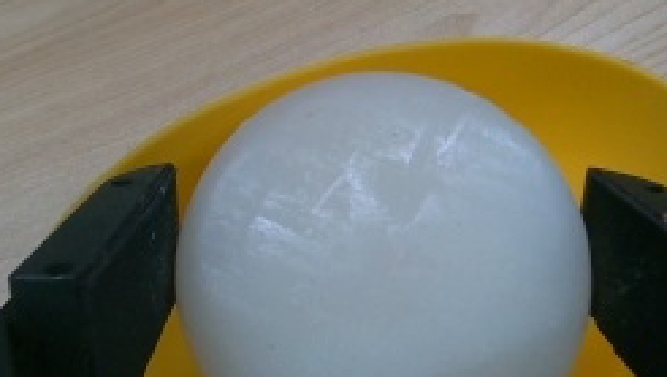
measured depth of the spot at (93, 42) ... 17.3 cm
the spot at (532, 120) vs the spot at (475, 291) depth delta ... 4.6 cm
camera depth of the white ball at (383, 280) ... 7.3 cm
